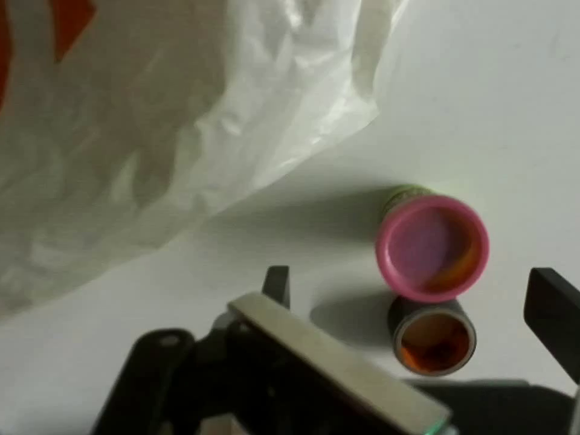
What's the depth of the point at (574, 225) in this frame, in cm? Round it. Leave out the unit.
23
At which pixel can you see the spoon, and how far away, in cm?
not in frame
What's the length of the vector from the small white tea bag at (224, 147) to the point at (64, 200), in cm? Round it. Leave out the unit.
can't see any small white tea bag
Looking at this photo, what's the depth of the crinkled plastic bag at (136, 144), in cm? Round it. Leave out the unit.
17
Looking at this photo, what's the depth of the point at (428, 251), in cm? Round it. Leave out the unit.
20
